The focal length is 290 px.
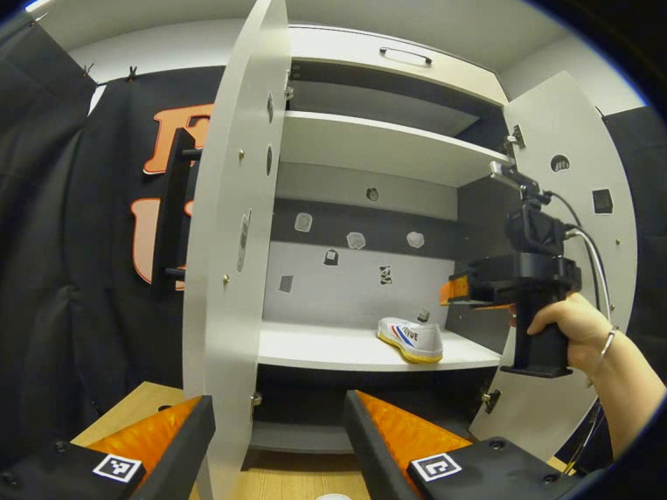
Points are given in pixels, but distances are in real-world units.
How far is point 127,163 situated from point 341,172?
72.6 cm

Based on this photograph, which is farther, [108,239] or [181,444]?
[108,239]

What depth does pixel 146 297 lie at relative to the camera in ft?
2.312

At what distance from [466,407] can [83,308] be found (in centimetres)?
112.4

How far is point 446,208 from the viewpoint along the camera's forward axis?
0.703 metres

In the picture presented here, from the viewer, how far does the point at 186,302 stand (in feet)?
0.445

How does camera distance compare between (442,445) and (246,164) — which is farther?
(246,164)

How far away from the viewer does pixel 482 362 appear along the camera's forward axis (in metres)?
0.413

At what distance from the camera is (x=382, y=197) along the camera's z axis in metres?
0.668

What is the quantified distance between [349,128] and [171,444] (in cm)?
54.1

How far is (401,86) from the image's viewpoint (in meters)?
0.546

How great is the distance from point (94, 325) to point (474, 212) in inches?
45.56

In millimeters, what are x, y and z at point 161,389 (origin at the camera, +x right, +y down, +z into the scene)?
(-493, 471, 613)

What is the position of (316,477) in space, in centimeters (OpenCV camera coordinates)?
(-0.1, 51.9, 38.7)

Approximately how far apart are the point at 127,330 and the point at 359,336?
28.59 inches

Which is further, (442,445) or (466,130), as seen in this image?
(466,130)

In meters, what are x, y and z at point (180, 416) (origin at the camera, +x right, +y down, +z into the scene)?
(-0.068, 0.089, 0.095)

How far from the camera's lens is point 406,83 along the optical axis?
0.529 meters

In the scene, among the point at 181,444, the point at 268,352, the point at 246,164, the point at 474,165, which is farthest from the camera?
the point at 474,165

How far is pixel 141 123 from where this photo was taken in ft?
2.476

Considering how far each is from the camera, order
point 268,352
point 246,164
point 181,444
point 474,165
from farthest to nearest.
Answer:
point 474,165 → point 268,352 → point 246,164 → point 181,444

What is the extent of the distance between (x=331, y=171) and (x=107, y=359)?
938 millimetres

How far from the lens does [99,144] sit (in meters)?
0.698
